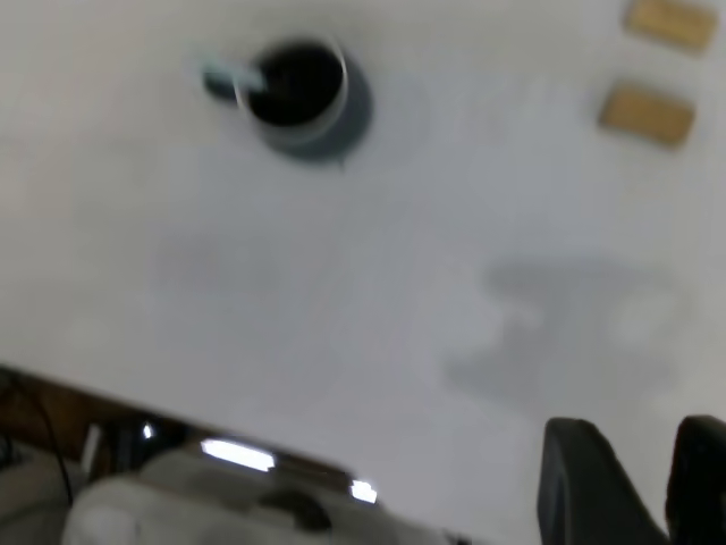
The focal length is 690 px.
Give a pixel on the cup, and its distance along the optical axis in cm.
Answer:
(329,119), 49.3 cm

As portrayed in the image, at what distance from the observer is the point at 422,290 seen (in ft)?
1.836

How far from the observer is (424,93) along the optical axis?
56.9 cm

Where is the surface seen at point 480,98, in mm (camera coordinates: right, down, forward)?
(100, -146, 562)

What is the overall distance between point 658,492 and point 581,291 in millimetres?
161

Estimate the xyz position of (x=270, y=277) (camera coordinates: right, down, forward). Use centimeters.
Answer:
(-7.3, -0.1, 58.1)

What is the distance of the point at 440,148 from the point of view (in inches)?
22.22

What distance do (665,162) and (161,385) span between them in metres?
0.446

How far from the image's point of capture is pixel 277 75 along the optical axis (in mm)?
536

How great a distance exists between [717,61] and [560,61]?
117 mm

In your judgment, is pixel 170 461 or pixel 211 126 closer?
pixel 211 126

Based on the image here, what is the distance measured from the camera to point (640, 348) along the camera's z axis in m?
0.531

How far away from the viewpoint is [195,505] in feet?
3.010

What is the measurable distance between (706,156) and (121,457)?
4.194 ft

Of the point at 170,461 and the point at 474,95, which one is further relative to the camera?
the point at 170,461

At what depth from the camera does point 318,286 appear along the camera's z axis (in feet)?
1.882

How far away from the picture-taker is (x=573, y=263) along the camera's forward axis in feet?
1.779
